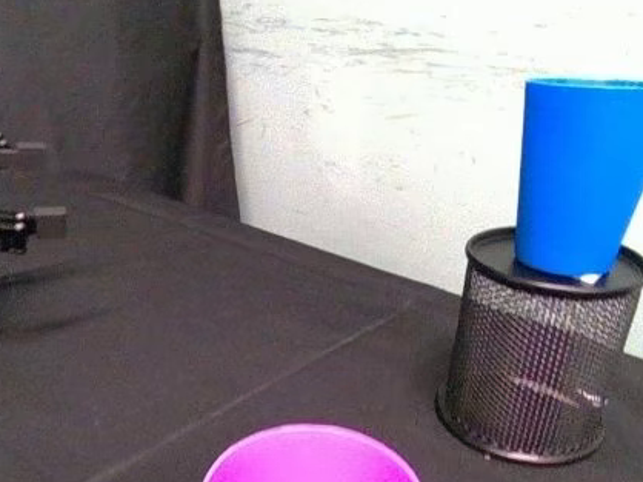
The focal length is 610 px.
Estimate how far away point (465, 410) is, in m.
0.320
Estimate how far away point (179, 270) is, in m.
0.537
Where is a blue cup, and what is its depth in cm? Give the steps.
Pixel: (594, 133)
Endpoints: (592, 274), (605, 81)
Apparent span = sqrt((605 - 592)^2 + (274 - 81)^2) = 193 px
Actual span: about 8.4 cm
Depth = focal length * actual span / apparent span = 610 * 8.4 / 193 = 26.5 cm
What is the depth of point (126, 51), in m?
0.861
